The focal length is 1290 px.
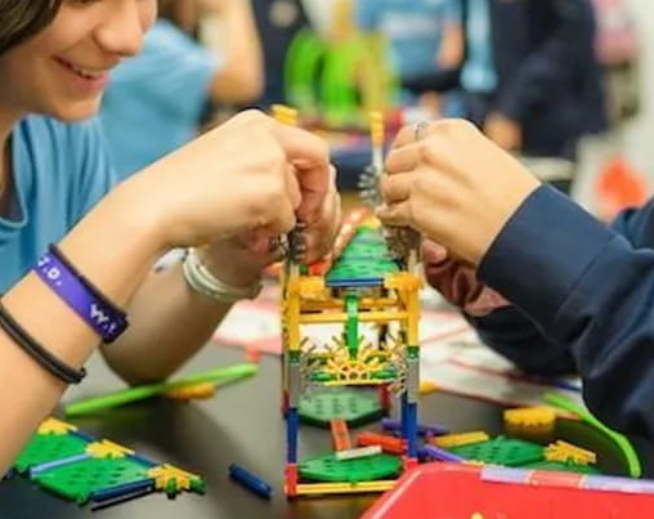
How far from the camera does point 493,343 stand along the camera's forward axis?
116 centimetres

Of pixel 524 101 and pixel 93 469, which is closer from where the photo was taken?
pixel 93 469

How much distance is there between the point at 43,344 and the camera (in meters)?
0.81

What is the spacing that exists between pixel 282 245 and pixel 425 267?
190 millimetres

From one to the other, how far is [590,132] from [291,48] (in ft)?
4.11

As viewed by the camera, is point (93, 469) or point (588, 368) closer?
point (588, 368)

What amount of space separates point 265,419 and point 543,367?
0.26m

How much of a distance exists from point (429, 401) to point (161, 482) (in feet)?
0.91

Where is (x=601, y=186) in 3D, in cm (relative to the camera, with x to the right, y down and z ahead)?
(97, -26, 450)

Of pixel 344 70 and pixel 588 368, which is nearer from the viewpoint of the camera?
pixel 588 368

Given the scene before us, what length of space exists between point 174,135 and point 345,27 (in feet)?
6.41

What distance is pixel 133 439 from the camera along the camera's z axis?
1030 mm

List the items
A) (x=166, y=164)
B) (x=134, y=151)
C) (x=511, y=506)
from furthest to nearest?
(x=134, y=151), (x=166, y=164), (x=511, y=506)

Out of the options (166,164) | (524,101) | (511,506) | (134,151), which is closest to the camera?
(511,506)

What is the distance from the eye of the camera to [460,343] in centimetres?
129

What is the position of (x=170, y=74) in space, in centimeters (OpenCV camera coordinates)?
(-30, -35, 249)

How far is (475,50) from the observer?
3.64 meters

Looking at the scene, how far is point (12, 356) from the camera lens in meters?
0.81

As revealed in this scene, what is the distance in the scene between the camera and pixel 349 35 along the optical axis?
433cm

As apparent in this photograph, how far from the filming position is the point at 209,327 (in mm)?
1143

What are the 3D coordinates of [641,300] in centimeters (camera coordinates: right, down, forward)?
(19, 3, 79)

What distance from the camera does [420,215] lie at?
859 mm

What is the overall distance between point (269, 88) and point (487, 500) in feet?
12.4
